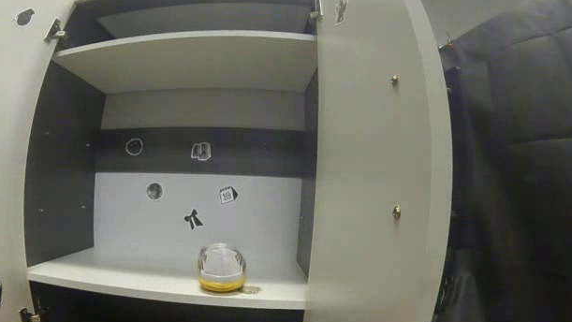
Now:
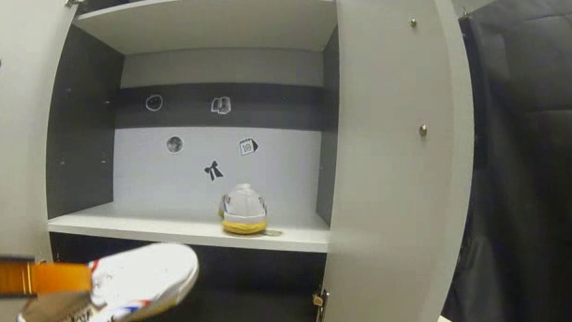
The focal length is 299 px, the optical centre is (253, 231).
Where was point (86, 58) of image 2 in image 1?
[66, 97]
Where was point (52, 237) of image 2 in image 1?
[32, 286]
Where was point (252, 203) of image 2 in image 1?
[227, 263]
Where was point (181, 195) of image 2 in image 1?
[160, 242]
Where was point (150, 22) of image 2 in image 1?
[130, 63]
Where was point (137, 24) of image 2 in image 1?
[117, 63]
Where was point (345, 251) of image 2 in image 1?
[323, 306]
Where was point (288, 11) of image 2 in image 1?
[270, 54]
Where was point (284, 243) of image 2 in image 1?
[260, 301]
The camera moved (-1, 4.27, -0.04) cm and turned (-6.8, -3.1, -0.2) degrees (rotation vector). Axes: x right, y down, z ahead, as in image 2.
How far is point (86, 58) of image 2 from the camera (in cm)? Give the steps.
Match in image 1: (66, 97)
Lens distortion: too large to triangulate
Depth by eye ≈ 43.7 cm
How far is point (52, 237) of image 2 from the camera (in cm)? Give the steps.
Match in image 1: (32, 286)
Lens distortion: too large to triangulate
Depth by eye ≈ 43.4 cm
